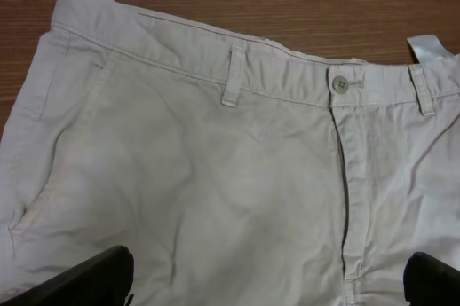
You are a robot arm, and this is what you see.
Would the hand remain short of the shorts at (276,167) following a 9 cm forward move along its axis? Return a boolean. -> True
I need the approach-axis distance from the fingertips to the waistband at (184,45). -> 20.5 cm
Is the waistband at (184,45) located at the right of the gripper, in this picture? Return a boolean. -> False
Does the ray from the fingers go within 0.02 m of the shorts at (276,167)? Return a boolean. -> False
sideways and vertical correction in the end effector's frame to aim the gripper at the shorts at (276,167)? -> 0.5 cm to the right / 4.6 cm down
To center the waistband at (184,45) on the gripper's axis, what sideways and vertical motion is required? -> 7.8 cm to the left / 5.1 cm up
